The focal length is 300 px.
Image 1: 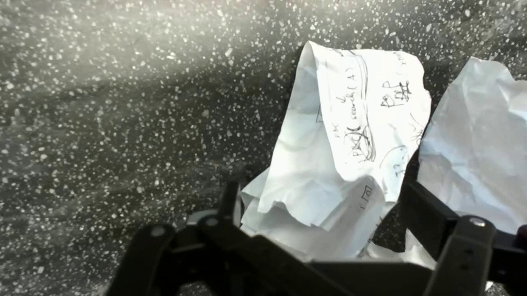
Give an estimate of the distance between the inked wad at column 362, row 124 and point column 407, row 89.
1.3 inches
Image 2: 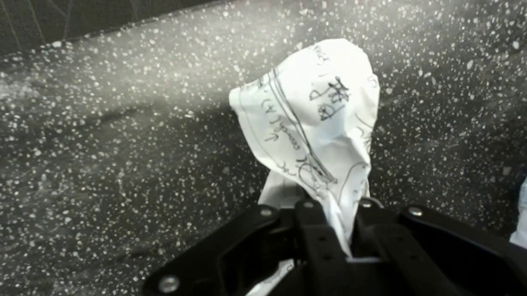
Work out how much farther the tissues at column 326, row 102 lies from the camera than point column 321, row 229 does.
1.1 inches
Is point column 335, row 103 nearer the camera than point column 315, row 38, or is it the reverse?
point column 335, row 103
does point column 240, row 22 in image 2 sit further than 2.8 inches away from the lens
yes
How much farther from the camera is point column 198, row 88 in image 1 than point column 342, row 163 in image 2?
2.2 inches
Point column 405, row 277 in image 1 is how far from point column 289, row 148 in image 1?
4.2 inches
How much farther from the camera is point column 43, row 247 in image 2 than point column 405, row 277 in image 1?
4.0 inches
